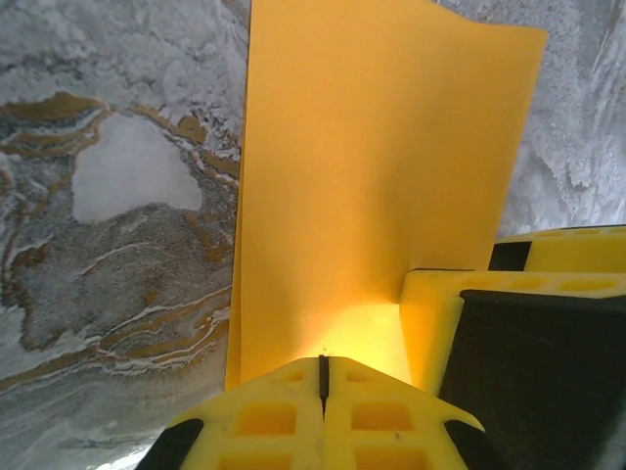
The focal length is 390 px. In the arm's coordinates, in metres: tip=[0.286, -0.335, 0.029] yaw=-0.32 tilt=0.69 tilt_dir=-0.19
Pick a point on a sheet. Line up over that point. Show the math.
Sheet: at (372, 165)
Where the gripper would land: (292, 353)
Gap right in the image ≈ 0.025 m
Gap up in the image ≈ 0.047 m
Image right, in the arm's axes = (cos(yaw), sin(yaw)) = (cos(-0.32), sin(-0.32)) = (0.949, -0.315)
Image up, in the arm's axes = (-sin(yaw), cos(yaw)) = (0.315, 0.949)
Move = gap right × image right + gap up × image up = 0.025 × (0.949, -0.315) + 0.047 × (0.315, 0.949) = (0.039, 0.037) m
Goal = tip + move = (0.286, -0.335) + (0.039, 0.037) = (0.325, -0.298) m
Distance to move = √(0.039² + 0.037²) = 0.054 m
Lined up to begin with (within 0.02 m)? 0.054 ≥ 0.02, so no
